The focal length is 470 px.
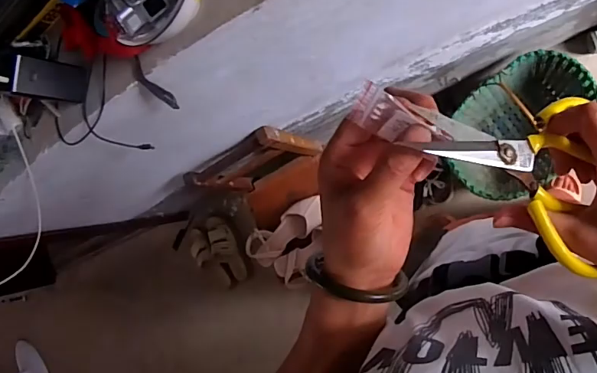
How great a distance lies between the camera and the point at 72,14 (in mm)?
578

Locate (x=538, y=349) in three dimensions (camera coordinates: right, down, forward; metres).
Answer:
(0.124, 0.093, 0.222)

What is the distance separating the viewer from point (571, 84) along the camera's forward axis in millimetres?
1150

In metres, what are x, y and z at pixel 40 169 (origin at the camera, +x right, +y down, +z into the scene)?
(-0.442, -0.016, 0.708)

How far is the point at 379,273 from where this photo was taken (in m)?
0.306

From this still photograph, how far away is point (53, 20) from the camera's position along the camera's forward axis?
2.059 feet

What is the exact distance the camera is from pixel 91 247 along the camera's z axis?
2131 mm

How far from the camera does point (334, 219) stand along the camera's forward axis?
29.3cm

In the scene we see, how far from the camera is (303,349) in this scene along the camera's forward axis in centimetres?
37.0

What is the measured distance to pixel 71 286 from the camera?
7.251 feet

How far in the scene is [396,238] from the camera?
311 millimetres
